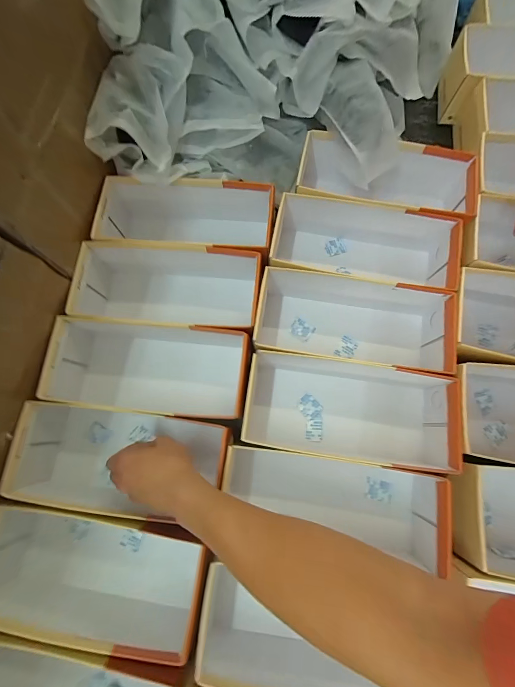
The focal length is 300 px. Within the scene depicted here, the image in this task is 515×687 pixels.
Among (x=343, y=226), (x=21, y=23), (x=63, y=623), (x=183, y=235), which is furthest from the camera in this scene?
(x=183, y=235)

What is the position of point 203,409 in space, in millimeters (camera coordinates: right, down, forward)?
(-86, 106, 489)

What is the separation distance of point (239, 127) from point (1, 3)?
11.55 inches

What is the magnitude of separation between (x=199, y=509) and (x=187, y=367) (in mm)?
258

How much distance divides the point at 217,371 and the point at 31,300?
11.12 inches

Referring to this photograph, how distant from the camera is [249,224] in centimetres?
58.3

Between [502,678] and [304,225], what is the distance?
562mm

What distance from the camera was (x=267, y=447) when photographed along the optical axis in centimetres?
38.9

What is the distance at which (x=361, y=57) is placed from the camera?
48.2 cm

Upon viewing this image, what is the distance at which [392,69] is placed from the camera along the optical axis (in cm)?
51.6

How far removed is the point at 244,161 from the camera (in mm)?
530

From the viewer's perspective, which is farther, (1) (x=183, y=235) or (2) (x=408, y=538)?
(1) (x=183, y=235)

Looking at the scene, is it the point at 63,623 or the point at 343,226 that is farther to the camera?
the point at 343,226

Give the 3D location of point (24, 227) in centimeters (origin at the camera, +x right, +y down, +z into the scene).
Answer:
(-28.7, -14.2, 37.5)

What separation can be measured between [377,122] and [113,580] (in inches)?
30.76

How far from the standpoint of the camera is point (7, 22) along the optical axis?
33.8cm

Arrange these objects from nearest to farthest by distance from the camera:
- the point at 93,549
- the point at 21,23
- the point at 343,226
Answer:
1. the point at 21,23
2. the point at 93,549
3. the point at 343,226

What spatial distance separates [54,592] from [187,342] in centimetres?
39.8

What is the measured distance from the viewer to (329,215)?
544mm

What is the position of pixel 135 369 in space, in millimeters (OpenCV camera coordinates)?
(-206, 44, 516)

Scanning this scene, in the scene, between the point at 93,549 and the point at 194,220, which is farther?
the point at 194,220

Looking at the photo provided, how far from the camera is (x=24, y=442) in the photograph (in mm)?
408

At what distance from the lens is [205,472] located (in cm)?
46.7
